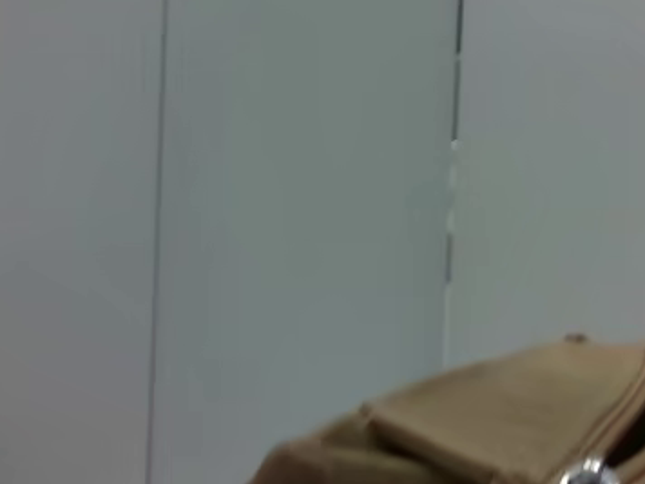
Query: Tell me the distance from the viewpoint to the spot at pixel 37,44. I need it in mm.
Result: 554 millimeters
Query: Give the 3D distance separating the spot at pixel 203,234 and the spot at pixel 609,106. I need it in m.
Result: 0.376 meters
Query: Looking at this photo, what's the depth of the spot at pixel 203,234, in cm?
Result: 68.6 centimeters
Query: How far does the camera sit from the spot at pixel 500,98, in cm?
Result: 93.2 centimeters
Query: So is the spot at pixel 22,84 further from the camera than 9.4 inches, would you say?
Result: yes
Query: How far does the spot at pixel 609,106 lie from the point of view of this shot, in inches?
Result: 34.9 inches
